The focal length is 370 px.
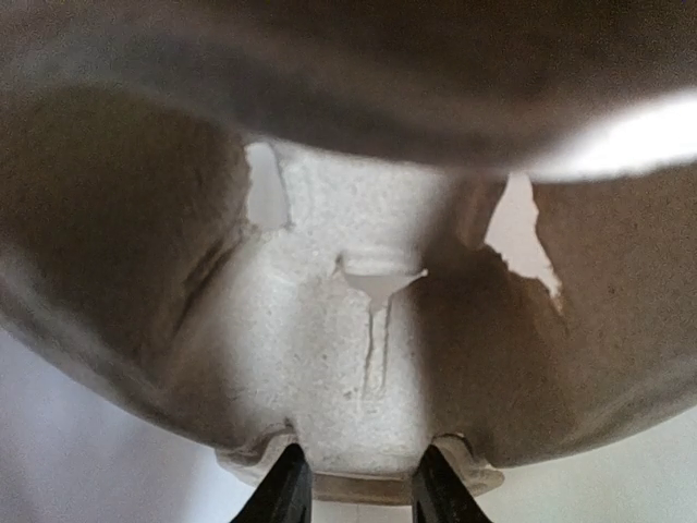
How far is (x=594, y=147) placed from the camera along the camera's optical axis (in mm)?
96

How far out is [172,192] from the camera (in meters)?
0.099

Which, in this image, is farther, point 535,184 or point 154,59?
point 535,184

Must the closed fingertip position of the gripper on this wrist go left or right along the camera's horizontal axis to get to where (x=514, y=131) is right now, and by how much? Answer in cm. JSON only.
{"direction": "right", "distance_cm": 4.6}

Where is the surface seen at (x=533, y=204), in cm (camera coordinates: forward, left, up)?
(10.7, -5.6, 2.2)

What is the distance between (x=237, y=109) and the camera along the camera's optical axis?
0.325 feet

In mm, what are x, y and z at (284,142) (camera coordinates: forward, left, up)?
(104, 22, 39)

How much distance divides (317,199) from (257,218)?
0.067ft

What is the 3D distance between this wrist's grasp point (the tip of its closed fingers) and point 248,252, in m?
0.071

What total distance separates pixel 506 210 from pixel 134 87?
0.404ft

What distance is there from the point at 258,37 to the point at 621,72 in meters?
0.111

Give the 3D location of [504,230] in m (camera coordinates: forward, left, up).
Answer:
(0.110, -0.047, 0.013)

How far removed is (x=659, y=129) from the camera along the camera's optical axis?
8.6 cm

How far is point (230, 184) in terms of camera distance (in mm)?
108

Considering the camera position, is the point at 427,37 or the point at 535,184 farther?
the point at 535,184

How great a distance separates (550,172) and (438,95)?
0.043 m

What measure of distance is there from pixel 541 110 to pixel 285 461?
0.397ft

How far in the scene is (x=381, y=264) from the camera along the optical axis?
0.111 metres

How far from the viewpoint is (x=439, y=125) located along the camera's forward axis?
0.100 metres

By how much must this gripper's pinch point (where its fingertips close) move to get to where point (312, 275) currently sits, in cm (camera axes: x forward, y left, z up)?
(1.6, 1.5, 5.2)

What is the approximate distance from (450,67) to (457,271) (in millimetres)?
63

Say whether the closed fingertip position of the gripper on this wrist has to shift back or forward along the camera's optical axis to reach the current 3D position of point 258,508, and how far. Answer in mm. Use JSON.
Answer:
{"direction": "back", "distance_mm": 31}

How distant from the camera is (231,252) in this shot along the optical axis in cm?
11.1

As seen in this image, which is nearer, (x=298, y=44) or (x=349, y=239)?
(x=298, y=44)

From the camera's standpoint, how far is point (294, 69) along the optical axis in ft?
0.305
